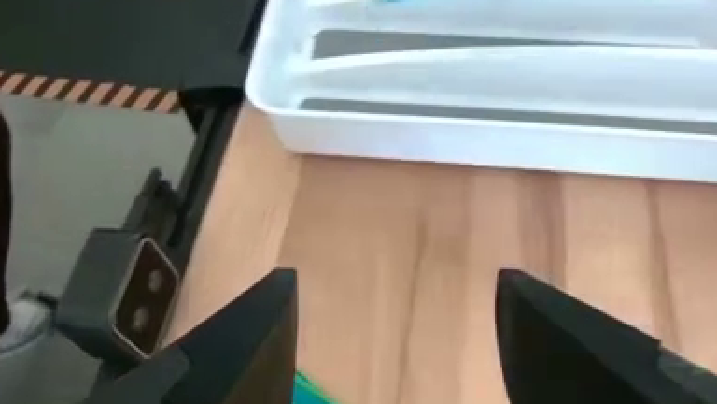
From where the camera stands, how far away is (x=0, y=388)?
3.472ft

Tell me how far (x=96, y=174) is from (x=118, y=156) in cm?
6.5

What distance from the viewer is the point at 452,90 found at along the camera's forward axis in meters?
0.333

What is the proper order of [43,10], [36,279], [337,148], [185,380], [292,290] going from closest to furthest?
[185,380], [292,290], [337,148], [36,279], [43,10]

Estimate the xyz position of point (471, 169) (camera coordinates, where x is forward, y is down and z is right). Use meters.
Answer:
(0.324, -0.018, 0.060)

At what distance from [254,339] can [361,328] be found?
20.9cm

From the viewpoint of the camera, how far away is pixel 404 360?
10.66 inches

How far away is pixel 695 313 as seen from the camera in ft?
0.910

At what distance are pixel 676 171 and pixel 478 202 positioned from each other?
0.098 metres

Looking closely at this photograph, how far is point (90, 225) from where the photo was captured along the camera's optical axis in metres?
1.254

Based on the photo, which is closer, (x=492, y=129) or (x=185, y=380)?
(x=185, y=380)

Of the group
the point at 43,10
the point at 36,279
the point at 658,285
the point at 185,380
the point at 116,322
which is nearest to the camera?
the point at 185,380

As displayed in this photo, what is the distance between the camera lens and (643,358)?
0.240 feet

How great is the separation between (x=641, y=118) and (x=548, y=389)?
28.5 centimetres

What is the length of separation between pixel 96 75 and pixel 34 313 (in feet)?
2.181

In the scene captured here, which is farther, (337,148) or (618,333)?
(337,148)

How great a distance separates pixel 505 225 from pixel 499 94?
7.5 cm

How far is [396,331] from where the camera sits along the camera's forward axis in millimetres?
278

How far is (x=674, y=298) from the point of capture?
281 mm

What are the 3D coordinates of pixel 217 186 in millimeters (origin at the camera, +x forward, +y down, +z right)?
(325, -9, -77)

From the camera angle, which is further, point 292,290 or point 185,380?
point 292,290

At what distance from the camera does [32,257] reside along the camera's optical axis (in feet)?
3.995

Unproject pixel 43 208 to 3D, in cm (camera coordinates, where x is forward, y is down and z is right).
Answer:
(128.5, 1.4, -68.3)
